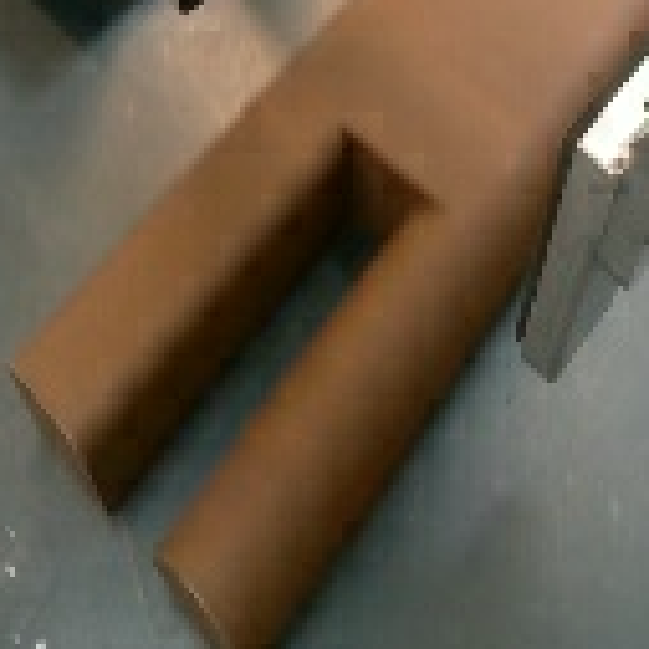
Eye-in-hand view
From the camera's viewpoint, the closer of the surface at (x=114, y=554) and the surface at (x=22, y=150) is the surface at (x=114, y=554).
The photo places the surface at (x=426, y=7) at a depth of 7.3 inches.
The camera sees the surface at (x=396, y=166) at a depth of 6.5 inches.
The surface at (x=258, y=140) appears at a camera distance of 6.7 inches.
